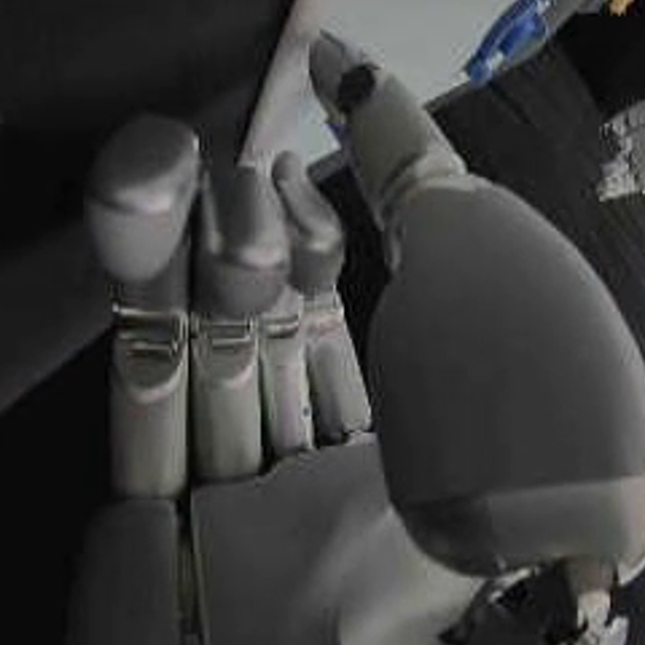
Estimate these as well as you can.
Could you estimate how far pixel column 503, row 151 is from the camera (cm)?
116.3 centimetres.
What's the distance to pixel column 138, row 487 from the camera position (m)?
0.085 metres.
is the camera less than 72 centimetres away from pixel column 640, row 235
No.
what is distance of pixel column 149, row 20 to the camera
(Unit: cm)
6.8 centimetres.
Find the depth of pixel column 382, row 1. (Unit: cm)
10.7 centimetres.
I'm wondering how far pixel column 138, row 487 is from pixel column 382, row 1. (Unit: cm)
14.5 centimetres.
